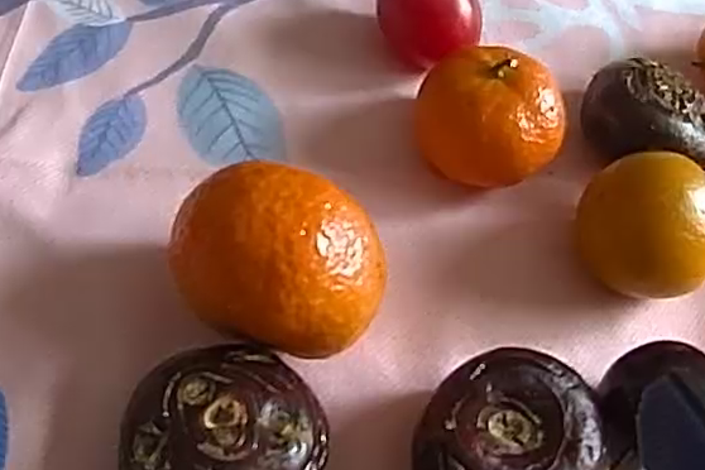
Input: Toward the orange at [279, 259], how far does the dark brown fruit at [224, 431] need to go in each camera direction: left/right, up/down, forward/back?
Output: 10 millimetres to the right, 32 millimetres up, 3 millimetres forward
Input: Is the orange at [279, 259] broader than 60 millimetres? Answer yes or no.
Output: no
